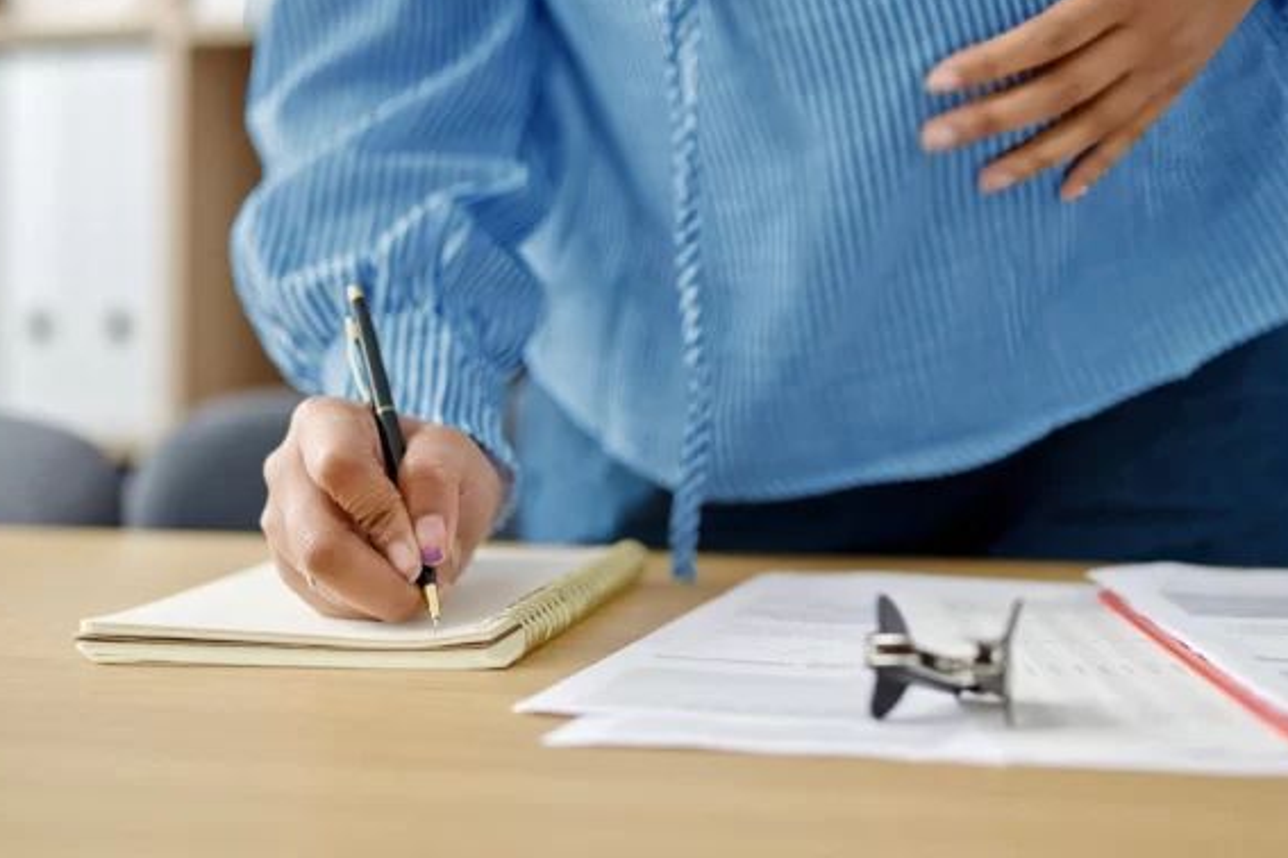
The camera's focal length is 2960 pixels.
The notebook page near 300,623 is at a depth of 1.036 m.
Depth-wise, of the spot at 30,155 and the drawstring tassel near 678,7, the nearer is the drawstring tassel near 678,7.
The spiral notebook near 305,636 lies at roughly 1.011 m from the camera.
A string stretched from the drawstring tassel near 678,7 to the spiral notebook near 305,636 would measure 0.301 m.
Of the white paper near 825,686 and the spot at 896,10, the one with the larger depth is the spot at 896,10.
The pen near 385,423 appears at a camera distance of 1.052 m.
